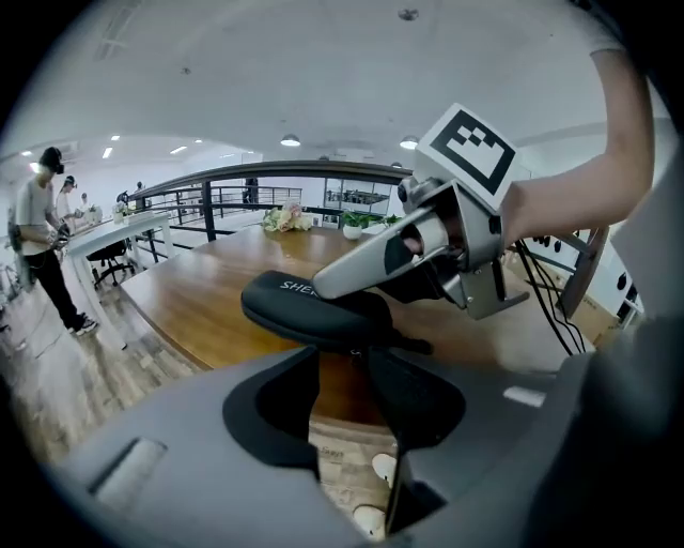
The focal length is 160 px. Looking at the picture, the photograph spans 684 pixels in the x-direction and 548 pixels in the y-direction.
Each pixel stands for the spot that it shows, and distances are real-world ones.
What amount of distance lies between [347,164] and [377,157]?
224.13 inches

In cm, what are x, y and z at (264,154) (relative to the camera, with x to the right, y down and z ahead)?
(-254.3, -371.7, 414.1)

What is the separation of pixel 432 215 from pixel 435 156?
0.046m

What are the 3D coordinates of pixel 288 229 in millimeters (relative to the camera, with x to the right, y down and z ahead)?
(-200, -150, 541)

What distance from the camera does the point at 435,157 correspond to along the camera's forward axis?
97 mm

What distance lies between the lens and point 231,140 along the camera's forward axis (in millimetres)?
2813

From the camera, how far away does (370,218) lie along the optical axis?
50.5cm

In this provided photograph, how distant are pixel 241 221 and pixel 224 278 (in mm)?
4616

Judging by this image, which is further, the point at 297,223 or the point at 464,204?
the point at 297,223

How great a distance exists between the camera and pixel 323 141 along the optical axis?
4.520 meters

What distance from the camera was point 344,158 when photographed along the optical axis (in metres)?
4.972

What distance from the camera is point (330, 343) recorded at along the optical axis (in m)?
0.127

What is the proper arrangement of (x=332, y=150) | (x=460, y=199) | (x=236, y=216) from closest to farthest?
1. (x=460, y=199)
2. (x=236, y=216)
3. (x=332, y=150)

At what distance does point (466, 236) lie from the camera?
0.336 feet

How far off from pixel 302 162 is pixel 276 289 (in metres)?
0.729

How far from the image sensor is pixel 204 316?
0.529 ft

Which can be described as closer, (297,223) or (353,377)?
(353,377)

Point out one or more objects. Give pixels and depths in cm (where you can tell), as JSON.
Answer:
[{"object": "person", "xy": [37, 247]}, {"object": "case", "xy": [322, 311], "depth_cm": 13.2}]
